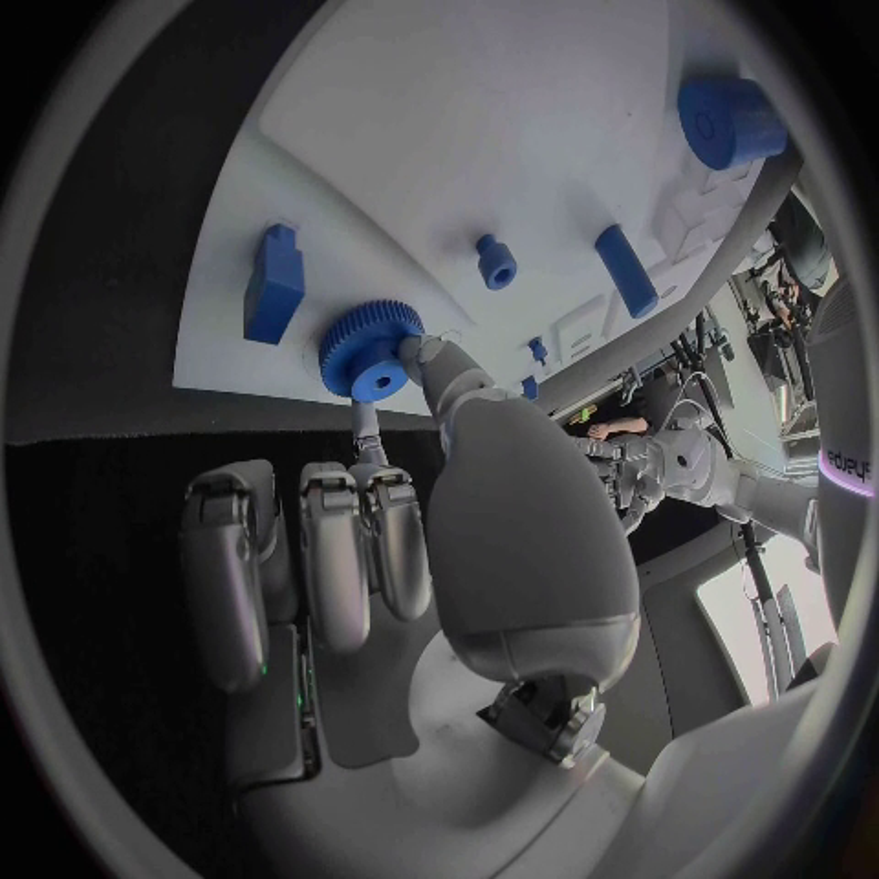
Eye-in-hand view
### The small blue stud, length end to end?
18 millimetres

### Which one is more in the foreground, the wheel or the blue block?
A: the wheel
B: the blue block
B

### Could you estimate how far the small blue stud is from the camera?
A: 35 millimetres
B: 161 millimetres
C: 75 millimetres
C

